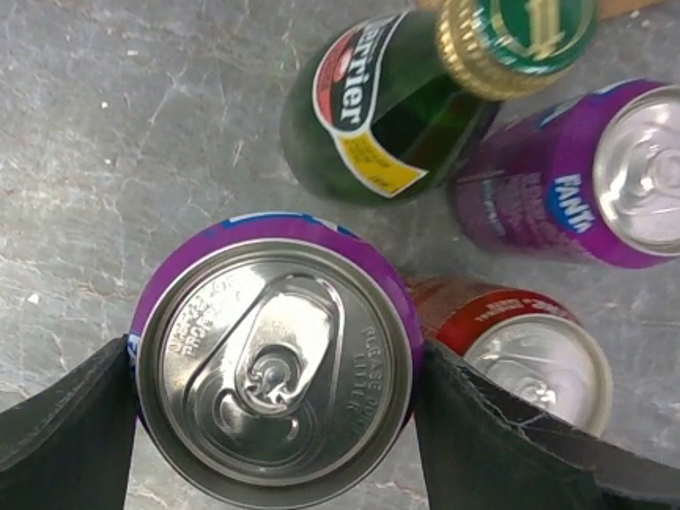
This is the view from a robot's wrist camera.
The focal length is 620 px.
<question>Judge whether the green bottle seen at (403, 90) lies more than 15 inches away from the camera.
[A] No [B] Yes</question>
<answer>[A] No</answer>
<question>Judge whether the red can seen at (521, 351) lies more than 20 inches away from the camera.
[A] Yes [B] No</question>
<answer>[B] No</answer>
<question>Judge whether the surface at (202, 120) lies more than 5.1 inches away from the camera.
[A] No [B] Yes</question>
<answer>[B] Yes</answer>
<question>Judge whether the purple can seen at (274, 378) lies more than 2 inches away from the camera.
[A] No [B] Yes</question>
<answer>[B] Yes</answer>
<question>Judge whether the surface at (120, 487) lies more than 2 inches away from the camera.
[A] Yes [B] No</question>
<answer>[A] Yes</answer>
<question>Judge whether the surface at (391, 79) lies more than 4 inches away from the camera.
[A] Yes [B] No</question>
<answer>[A] Yes</answer>
